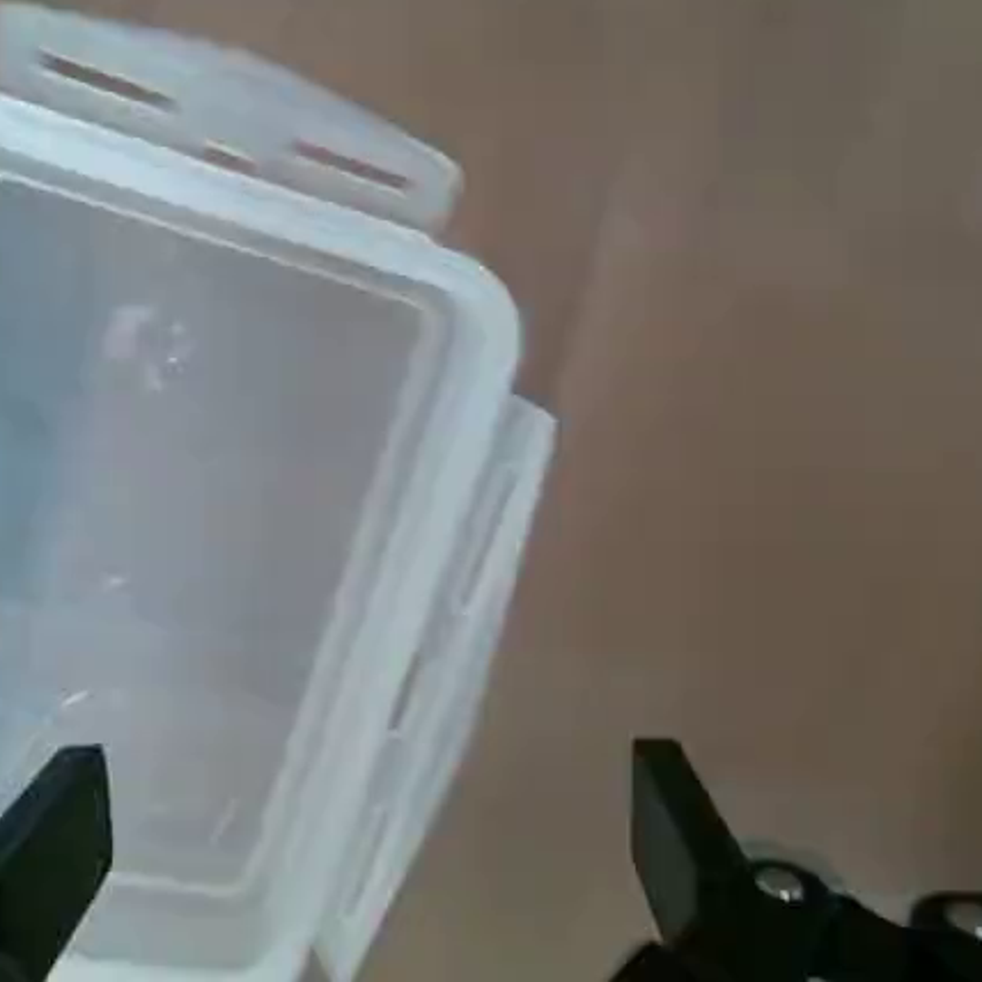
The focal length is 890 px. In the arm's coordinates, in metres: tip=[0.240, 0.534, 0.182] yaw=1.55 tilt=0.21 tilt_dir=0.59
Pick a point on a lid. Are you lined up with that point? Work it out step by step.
Lid: at (129, 547)
Where the gripper would land: (345, 450)
Error right in the image ≈ -0.077 m
Error up in the image ≈ -0.030 m
Image right, in the arm's axes = (cos(yaw), sin(yaw)) = (cos(1.55), sin(1.55)) = (0.021, 1.000)
Image up, in the arm's axes = (-sin(yaw), cos(yaw)) = (-1.000, 0.021)
Move = error right × image right + error up × image up = -0.077 × (0.021, 1.000) + (-0.030) × (-1.000, 0.021) = (0.028, -0.078) m
Target = tip + move = (0.240, 0.534) + (0.028, -0.078) = (0.268, 0.456) m
Length of the move = √(0.028² + (-0.078)²) = 0.083 m
Lined up (within 0.02 m)? 0.083 ≥ 0.02, so no
